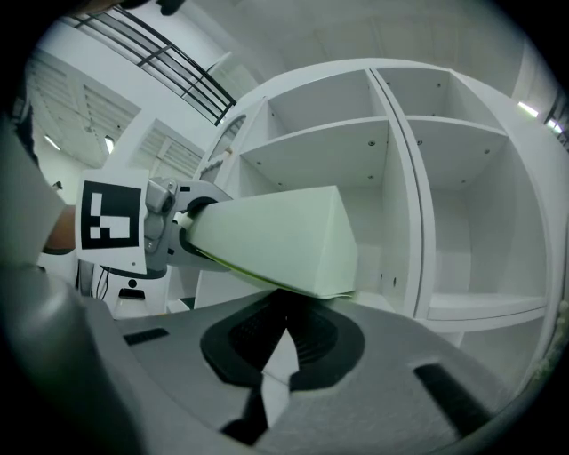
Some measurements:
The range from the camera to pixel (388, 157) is 23cm.
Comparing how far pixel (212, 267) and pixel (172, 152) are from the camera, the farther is pixel (172, 152).
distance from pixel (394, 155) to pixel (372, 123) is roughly 7cm
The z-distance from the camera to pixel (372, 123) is 19cm.
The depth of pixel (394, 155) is 18cm.
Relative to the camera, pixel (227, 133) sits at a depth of 52cm.
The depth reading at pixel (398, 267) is 15cm.
